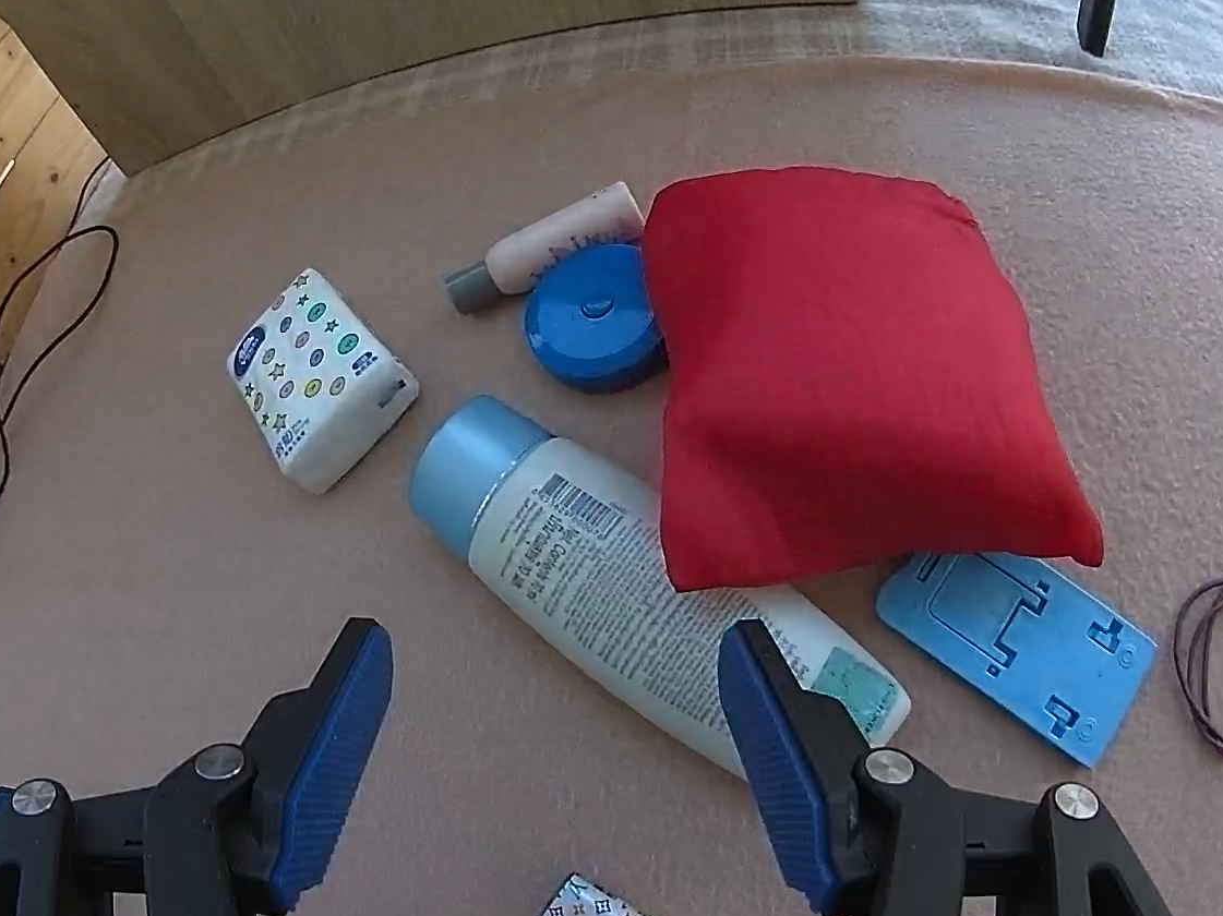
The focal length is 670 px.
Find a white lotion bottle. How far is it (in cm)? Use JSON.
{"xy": [606, 215], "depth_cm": 20.7}
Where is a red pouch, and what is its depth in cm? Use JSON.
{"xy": [854, 407], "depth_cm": 12.3}
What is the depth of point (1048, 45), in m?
0.185
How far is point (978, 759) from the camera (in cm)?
12.8
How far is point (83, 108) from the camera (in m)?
0.380
